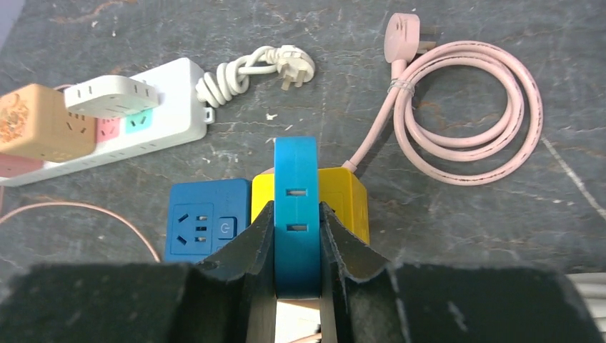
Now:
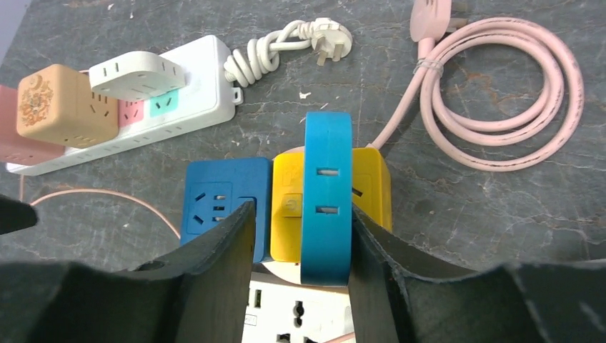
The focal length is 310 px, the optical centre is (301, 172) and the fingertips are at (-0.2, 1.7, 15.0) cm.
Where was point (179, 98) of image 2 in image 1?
[153, 117]
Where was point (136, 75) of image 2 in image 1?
[109, 97]
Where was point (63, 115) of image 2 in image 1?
[39, 133]
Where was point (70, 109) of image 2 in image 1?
[46, 127]
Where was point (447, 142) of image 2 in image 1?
[419, 158]
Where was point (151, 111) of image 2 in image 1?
[126, 129]
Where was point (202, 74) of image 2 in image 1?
[175, 95]
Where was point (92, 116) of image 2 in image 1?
[69, 133]
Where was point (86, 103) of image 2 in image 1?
[62, 120]
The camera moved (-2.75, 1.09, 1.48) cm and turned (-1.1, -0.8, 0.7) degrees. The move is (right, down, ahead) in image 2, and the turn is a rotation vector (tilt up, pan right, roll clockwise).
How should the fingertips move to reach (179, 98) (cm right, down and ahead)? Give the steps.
Same point in image 1: (153, 117)
Lens distortion: small
Corrected for the turn = (153, 117) rotated by (1.1, 0.8, -0.7) degrees = (157, 113)
Disparity in x = 157 - 179 = -22 px
Pixels from centre = 157 - 301 = -144 px
Depth = (focal length * move right - pixels from centre * move ahead) / disparity = (310 * (-2.75) - (-144) * 1.48) / (-22) = (-852.5 - (-213.12)) / (-22) = -639.38 / (-22) = 29.1 cm
Right of the camera = (x - centre x) * depth / focal length = (179 - 301) * 29.1 / 310 = -11.5 cm
Down from the camera = (y - centre y) * depth / focal length = (98 - 172) * 29.1 / 310 = -6.9 cm
From the fingertips = (right, down, depth) - fingertips = (-11.5, -6.9, 29.1) - (-0.2, 1.7, 15.0) = (-11.3, -8.6, 14.1) cm
Between the fingers? no
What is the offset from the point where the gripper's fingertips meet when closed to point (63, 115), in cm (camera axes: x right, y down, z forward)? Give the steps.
Same point in image 1: (39, 133)
Lens distortion: small
Corrected for the turn = (39, 133) rotated by (1.1, 0.8, -0.7) degrees = (45, 131)
Disparity in x = 45 - 63 = -18 px
Pixels from centre = 45 - 301 = -256 px
Depth = (focal length * move right - pixels from centre * move ahead) / disparity = (310 * (-2.75) - (-256) * 1.48) / (-18) = (-852.5 - (-378.88)) / (-18) = -473.62 / (-18) = 26.3 cm
Right of the camera ~ -20.5 cm
Down from the camera ~ -4.9 cm
From the fingertips = (right, down, depth) - fingertips = (-20.5, -4.9, 26.3) - (-0.2, 1.7, 15.0) = (-20.3, -6.6, 11.3) cm
Between the fingers? no
